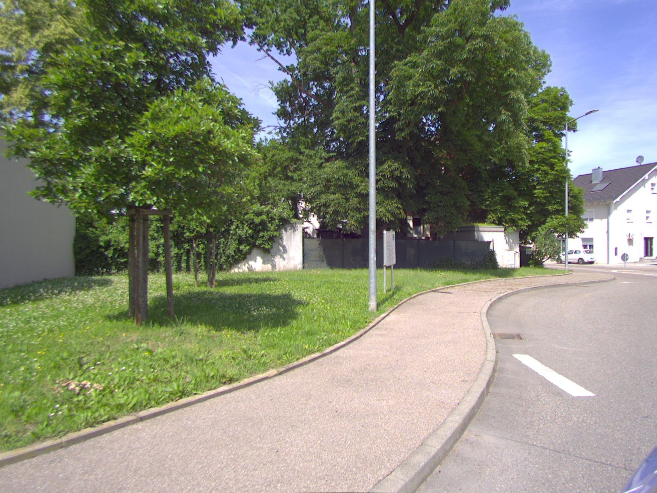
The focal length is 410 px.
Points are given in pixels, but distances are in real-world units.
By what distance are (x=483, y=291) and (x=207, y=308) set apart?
863cm

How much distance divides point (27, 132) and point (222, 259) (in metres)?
13.3

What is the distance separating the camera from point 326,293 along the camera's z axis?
1016cm

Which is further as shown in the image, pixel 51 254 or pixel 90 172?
pixel 51 254

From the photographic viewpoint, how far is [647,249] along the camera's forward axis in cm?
3982

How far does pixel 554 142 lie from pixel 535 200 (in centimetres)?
329

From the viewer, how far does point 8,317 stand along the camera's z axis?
21.7 ft

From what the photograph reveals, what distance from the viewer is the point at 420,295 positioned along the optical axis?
448 inches

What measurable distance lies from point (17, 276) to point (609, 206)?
1792 inches

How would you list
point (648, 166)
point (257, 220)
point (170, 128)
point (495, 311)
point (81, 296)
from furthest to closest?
point (648, 166) > point (257, 220) > point (495, 311) > point (81, 296) > point (170, 128)

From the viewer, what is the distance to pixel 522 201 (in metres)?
23.2

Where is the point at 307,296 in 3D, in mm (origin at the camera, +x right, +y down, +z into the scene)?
(-460, 1082, 9304)

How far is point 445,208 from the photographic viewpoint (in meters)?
18.8

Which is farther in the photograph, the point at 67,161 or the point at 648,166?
the point at 648,166

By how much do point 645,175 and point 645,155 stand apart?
4282 millimetres

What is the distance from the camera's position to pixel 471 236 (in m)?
22.9

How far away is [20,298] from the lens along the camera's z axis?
911cm

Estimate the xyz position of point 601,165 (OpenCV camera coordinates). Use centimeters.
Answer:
(2999, -850, 4346)

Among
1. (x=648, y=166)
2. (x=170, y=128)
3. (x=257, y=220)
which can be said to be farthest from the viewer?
(x=648, y=166)

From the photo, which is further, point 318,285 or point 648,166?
point 648,166

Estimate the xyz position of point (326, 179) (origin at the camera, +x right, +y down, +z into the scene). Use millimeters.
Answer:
(-55, -2779, 17580)

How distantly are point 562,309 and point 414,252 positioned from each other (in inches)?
426

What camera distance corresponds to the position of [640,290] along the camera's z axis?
45.1 ft
